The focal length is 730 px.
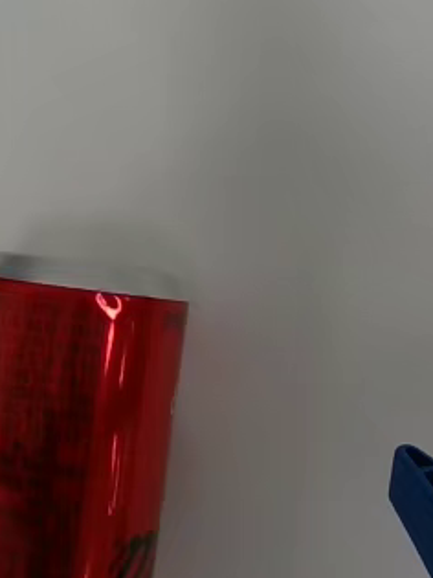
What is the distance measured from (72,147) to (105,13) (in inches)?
1.57

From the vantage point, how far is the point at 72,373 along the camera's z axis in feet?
0.495

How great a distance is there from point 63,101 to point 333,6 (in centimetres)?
7.8

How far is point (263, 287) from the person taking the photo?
19.5 cm

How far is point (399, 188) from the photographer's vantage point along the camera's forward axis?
191mm

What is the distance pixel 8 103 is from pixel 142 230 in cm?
5.6

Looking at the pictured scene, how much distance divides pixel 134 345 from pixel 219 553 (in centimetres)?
7.2

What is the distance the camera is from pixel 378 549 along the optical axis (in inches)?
7.46

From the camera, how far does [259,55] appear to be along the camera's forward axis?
19.7cm

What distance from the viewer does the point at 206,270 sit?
0.197 metres

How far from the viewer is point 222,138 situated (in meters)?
0.198

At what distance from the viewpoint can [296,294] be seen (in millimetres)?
194

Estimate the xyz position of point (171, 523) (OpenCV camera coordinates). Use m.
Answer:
(-0.012, 0.064, 0.197)

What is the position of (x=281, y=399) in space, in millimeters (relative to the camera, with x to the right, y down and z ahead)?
(17, 29, 194)

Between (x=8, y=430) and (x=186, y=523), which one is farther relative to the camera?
(x=186, y=523)

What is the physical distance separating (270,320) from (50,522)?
78 mm

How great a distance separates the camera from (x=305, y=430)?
0.632ft

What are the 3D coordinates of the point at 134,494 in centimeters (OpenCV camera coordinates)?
(-1.8, 4.6, 16.0)

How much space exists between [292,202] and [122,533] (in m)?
0.094

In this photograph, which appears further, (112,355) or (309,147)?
(309,147)
